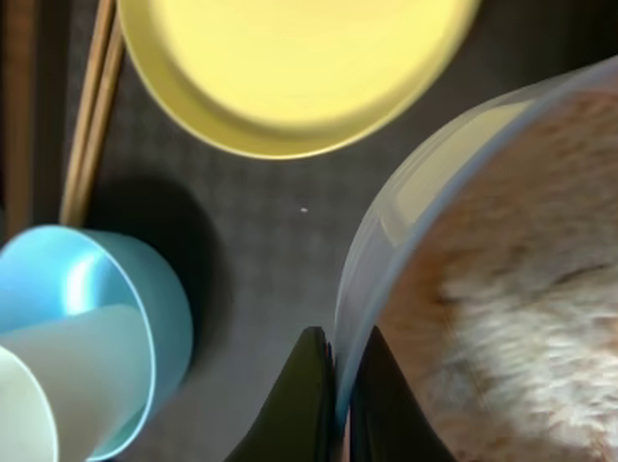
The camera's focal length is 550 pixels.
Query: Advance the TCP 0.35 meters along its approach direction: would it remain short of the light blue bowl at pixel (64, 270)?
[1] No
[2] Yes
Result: 1
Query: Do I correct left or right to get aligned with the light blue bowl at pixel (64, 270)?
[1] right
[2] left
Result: 2
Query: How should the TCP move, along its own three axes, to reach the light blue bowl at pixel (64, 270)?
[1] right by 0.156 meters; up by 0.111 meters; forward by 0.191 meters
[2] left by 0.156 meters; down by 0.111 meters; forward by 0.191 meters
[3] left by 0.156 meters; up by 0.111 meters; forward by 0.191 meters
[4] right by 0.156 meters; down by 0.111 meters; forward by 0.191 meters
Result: 2
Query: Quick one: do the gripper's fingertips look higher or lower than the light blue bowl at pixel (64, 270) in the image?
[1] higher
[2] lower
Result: 2
